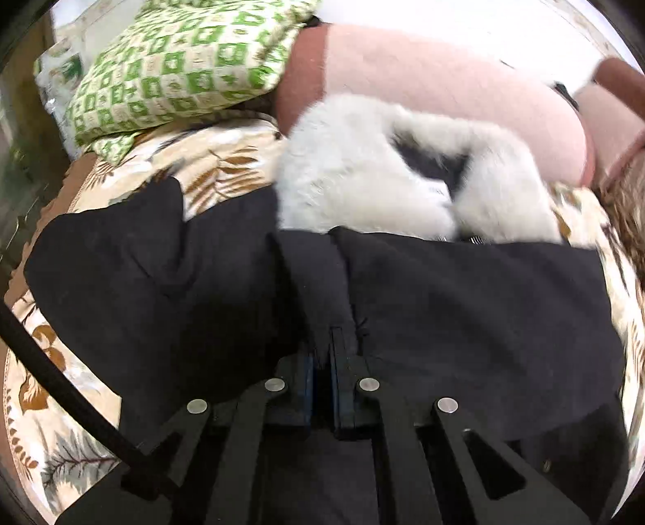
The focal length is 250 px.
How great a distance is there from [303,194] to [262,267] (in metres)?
0.070

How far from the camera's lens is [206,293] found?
0.602ft

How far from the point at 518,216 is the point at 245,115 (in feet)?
1.436

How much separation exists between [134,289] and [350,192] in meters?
0.178

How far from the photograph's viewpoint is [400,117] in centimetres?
26.1

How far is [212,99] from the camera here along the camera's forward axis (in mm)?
284

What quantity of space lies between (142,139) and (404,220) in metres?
0.477

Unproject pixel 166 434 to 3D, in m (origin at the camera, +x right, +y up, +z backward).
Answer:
(-0.045, -0.049, -0.049)

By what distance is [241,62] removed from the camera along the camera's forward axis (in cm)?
23.0

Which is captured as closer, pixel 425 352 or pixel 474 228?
pixel 425 352

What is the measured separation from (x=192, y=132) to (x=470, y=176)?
0.421m

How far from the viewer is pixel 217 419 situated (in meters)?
0.063

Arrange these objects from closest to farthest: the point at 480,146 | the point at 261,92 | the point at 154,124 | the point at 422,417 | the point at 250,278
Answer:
the point at 422,417 → the point at 250,278 → the point at 480,146 → the point at 261,92 → the point at 154,124

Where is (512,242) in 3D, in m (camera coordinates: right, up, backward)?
(0.167, 0.019, -0.175)

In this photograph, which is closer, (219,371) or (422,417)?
(422,417)

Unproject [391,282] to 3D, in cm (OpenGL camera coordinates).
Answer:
(3.8, -1.1, -13.5)

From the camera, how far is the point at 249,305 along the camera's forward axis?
0.580 feet

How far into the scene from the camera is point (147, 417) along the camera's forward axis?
0.344 feet

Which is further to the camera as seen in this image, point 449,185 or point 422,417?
point 449,185

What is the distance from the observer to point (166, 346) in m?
0.138

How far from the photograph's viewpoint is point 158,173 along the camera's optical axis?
296mm

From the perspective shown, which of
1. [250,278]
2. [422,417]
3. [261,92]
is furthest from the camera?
[261,92]

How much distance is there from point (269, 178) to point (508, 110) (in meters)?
0.437
